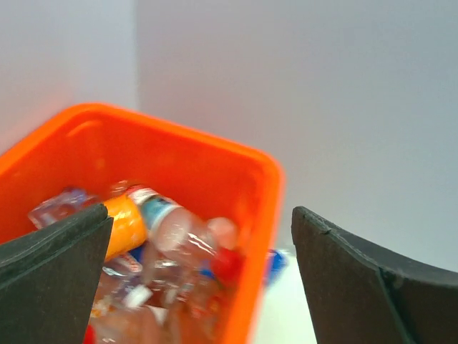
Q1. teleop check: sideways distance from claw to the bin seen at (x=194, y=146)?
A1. 18 mm left.

